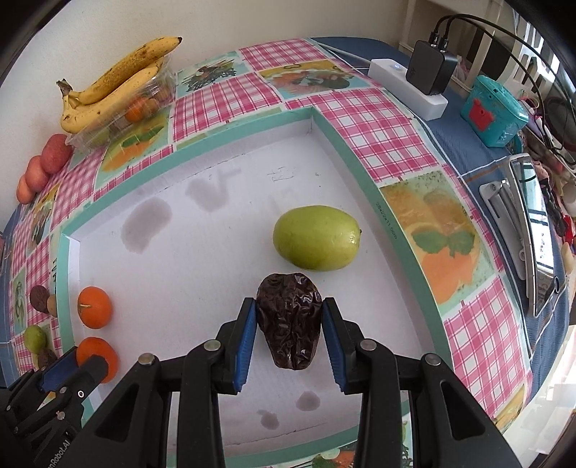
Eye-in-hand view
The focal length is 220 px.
Estimate the camera-relative 3D coordinates of the dark wrinkled date. Units: inches. Axes: x forward, y left, z up.
(4.2, 0.0, -1.0)
